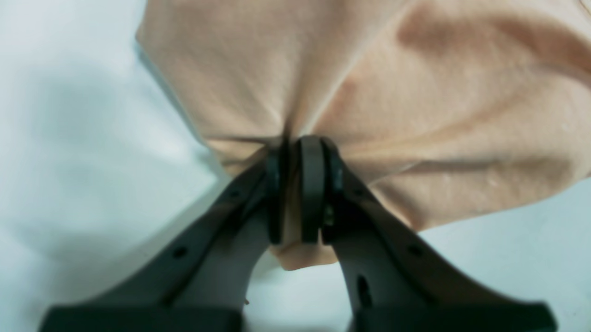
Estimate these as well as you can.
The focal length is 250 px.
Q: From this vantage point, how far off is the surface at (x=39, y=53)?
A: Close to 4.7 inches.
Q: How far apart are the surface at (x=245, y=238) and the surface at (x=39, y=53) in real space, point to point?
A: Somewhere around 5.5 inches.
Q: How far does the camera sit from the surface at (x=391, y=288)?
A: Roughly 2.5 inches.
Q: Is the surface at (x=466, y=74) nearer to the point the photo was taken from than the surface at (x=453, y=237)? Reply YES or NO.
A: YES
